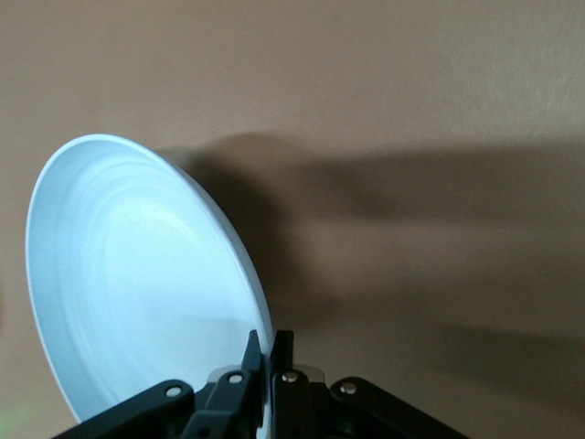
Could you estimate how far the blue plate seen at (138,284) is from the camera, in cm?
Maybe 21 centimetres.
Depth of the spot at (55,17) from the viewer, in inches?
I'd estimate 10 inches.
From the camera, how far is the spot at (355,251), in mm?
171 millimetres from the camera.
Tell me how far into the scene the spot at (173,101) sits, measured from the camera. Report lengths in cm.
About 21 centimetres.
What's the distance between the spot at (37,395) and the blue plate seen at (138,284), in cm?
About 31 centimetres.
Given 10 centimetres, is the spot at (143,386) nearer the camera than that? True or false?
false
